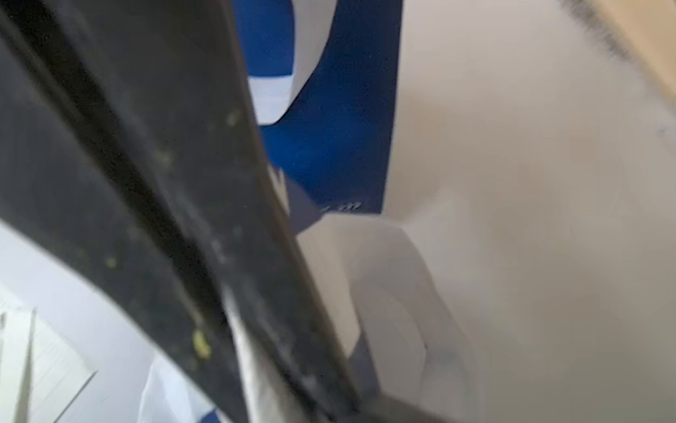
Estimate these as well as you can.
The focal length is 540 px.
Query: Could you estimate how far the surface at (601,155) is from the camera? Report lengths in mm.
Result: It's roughly 447 millimetres from the lens.
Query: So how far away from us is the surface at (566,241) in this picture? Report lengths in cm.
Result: Roughly 40.8 centimetres from the viewpoint.
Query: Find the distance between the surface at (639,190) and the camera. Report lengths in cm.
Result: The surface at (639,190) sits about 43.8 centimetres away.
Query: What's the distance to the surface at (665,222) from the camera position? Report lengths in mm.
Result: That's 430 millimetres.
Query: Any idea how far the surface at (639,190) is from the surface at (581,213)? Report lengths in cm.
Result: That's roughly 5.3 centimetres.
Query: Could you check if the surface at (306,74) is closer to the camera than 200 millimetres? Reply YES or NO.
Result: NO
